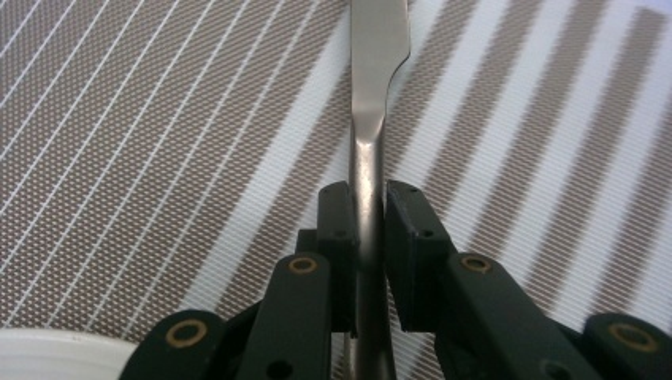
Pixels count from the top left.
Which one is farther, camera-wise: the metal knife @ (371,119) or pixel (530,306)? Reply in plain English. Between the metal knife @ (371,119) and pixel (530,306), the greater distance from the camera belongs to the metal knife @ (371,119).
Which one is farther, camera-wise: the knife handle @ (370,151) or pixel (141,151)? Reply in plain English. Between the knife handle @ (370,151) and pixel (141,151), the greater distance from the camera belongs to pixel (141,151).
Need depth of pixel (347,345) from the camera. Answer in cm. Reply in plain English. In camera coordinates, pixel (347,345) has a depth of 8.7 centimeters.
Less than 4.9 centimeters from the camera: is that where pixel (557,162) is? no
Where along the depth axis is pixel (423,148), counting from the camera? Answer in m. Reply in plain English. Pixel (423,148) sits 0.125 meters from the camera.
